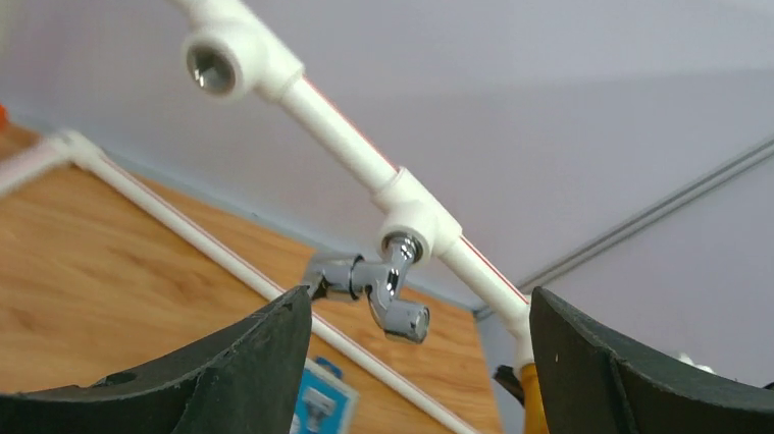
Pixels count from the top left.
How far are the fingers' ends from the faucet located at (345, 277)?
About 11.6 cm from the faucet located at (345, 277).
